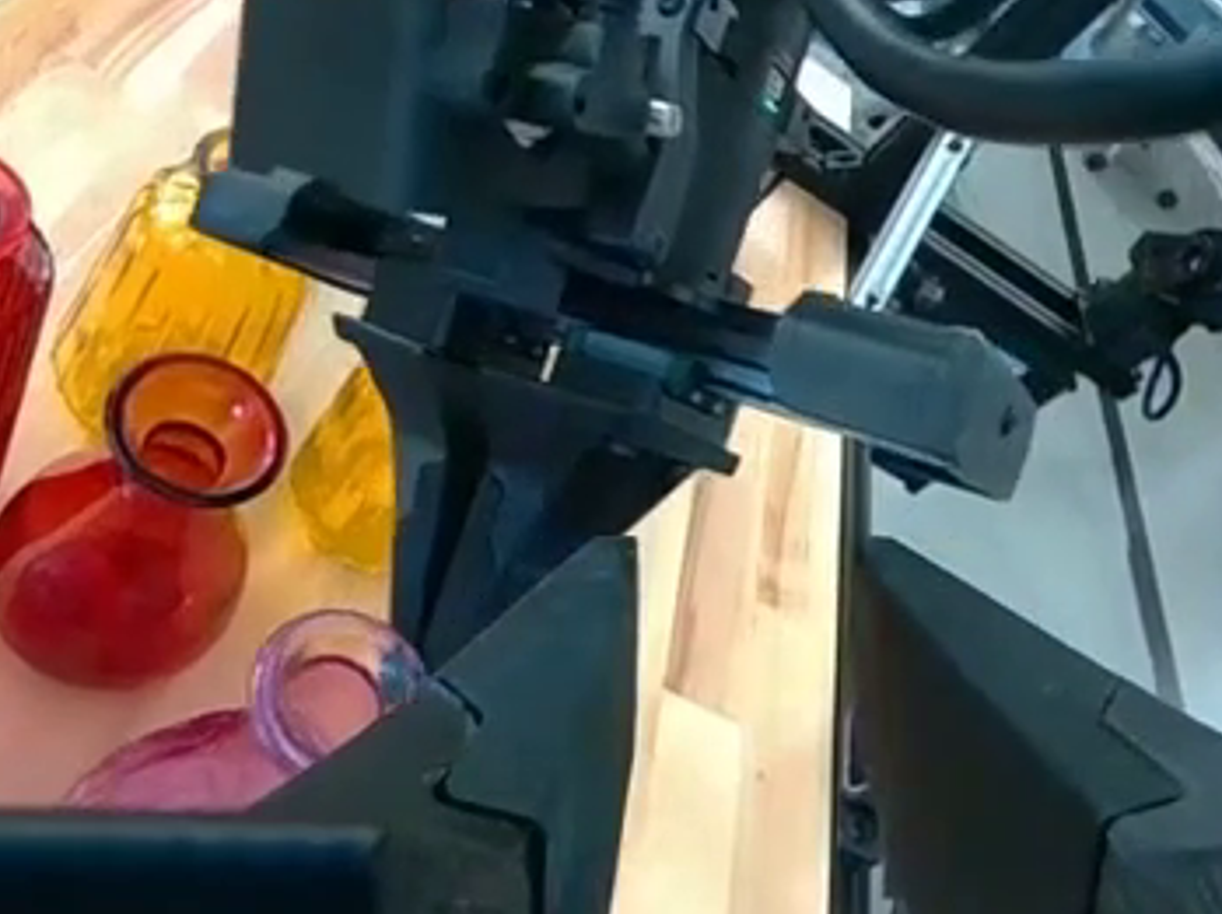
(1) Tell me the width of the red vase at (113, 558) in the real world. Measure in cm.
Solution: ~6.0 cm
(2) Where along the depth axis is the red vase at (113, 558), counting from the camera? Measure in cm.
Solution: ~29.6 cm
